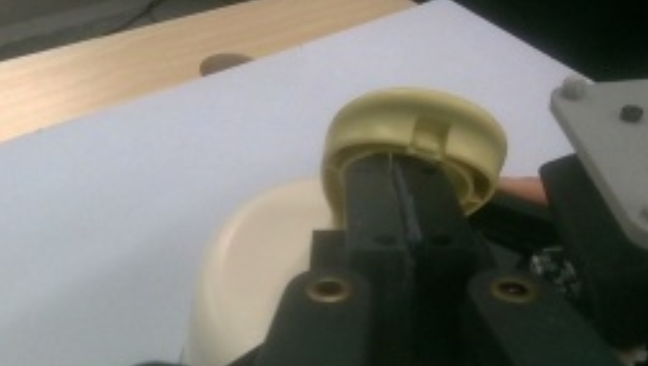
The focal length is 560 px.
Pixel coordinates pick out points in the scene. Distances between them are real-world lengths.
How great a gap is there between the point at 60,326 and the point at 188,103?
16.1 cm

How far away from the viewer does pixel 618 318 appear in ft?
0.318

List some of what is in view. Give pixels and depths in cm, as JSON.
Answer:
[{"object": "cream container", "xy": [259, 254], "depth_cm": 11.7}, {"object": "round yellowish cap", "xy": [416, 142], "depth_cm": 10.6}]

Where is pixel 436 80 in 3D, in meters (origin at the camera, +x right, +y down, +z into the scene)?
(0.087, -0.079, 0.423)

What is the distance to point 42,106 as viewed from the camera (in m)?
0.347

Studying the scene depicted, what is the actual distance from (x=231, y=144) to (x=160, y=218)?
6.9 centimetres

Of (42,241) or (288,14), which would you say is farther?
(288,14)

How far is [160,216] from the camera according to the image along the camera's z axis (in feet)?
0.907

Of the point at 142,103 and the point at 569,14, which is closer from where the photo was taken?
the point at 142,103

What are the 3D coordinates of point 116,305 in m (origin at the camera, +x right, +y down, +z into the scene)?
(-0.088, 0.052, 0.238)

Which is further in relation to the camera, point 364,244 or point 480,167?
point 480,167

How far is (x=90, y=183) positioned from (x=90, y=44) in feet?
0.535

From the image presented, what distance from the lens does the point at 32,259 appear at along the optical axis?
24.6 cm

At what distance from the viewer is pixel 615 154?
0.113 m

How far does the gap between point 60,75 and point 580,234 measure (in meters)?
0.358

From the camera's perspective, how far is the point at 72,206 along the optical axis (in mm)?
271

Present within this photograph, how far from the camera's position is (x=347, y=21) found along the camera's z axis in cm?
50.3

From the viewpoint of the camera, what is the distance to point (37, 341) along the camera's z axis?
0.221 meters
